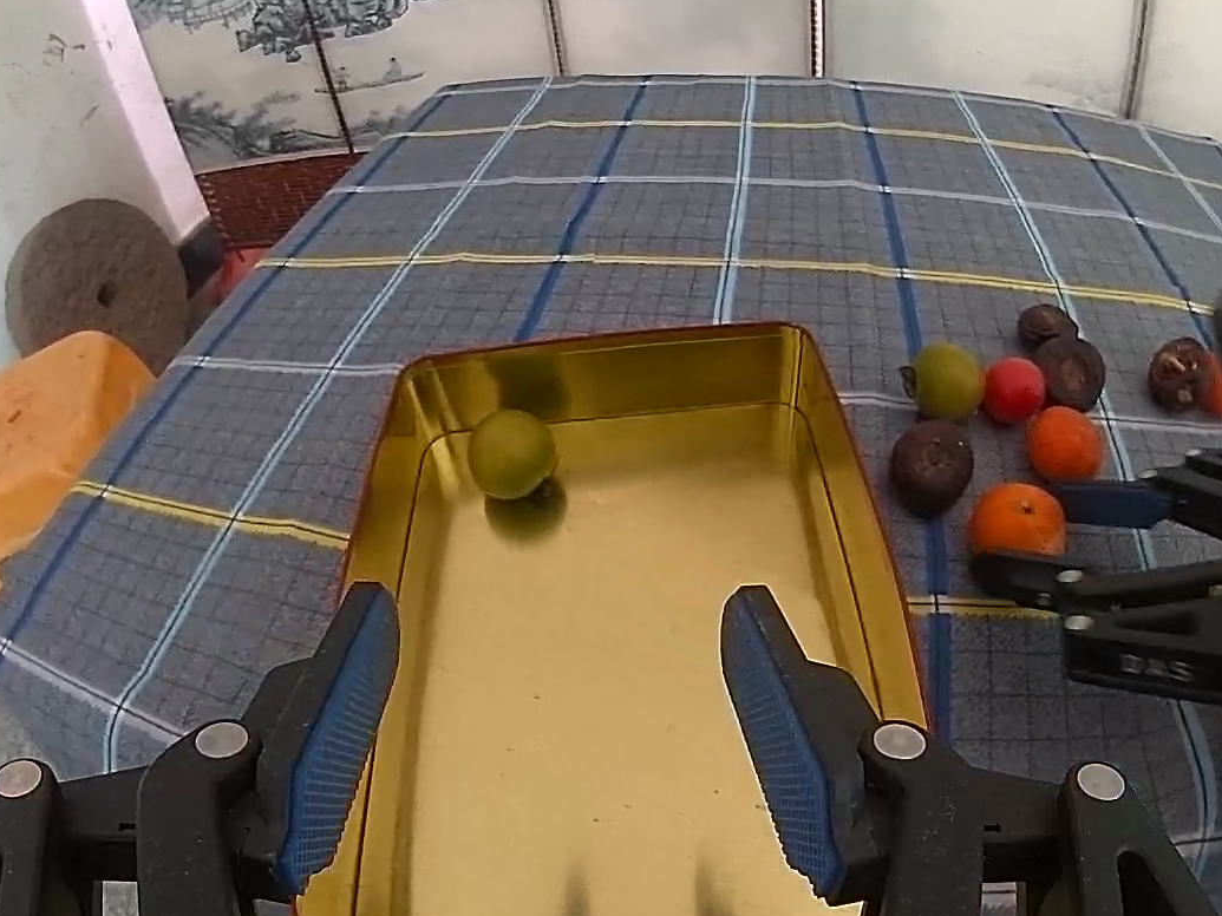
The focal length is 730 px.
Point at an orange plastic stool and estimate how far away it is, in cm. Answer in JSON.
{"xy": [24, 437], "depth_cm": 68.6}
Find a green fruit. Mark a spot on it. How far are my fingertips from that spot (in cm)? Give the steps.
Where the fingertips would meet: at (554, 597), depth ≈ 13.1 cm
Green fruit: at (509, 447), depth ≈ 29.3 cm
Forward = object depth - fingertip depth = 29.3 - 13.1 = 16.2 cm
Right of the fingertips ≈ -1.8 cm
Down from the fingertips ≈ -1.9 cm
Total distance = √(forward² + right² + down²) = √(16.2² + (-1.8)² + (-1.9)²) = 16.4 cm
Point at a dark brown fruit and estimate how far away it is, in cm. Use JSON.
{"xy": [929, 469], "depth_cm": 26.2}
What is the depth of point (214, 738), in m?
0.074
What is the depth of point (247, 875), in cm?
6.1
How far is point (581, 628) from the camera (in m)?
0.263
